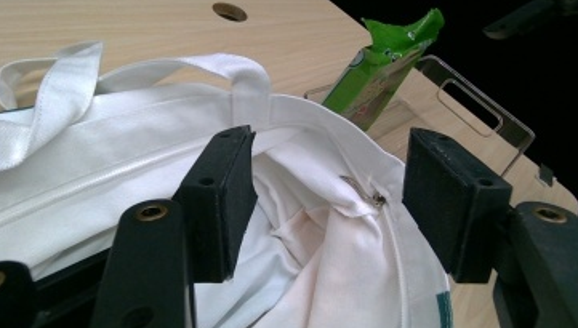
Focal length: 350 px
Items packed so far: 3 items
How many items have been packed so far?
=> So far, 3 items have been packed.
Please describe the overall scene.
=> An open white cloth bag with handles and a zipper lies on a light wooden table, with the two black jaws of a gripper in front of it. Behind the bag, a green package with a crumpled top stands near a clear plastic holder. The area beyond the table is dark.
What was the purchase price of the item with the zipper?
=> The purchase price cannot be determined from the photo.
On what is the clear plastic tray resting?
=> On the wooden table.
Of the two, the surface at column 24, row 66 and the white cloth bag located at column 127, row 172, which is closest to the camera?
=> white cloth bag located at column 127, row 172
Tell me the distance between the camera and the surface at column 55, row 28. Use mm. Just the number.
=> 342
